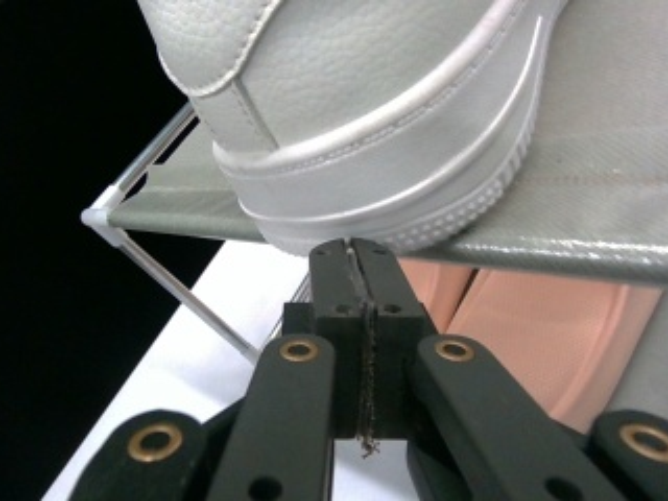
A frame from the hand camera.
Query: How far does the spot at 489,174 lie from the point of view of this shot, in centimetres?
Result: 9.5 centimetres.
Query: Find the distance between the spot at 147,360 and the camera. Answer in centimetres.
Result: 46.8 centimetres.
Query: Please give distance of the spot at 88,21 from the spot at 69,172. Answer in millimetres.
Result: 328 millimetres.
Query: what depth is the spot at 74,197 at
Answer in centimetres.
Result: 98.8 centimetres.
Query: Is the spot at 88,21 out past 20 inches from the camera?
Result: Yes.
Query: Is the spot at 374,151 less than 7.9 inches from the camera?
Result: Yes.
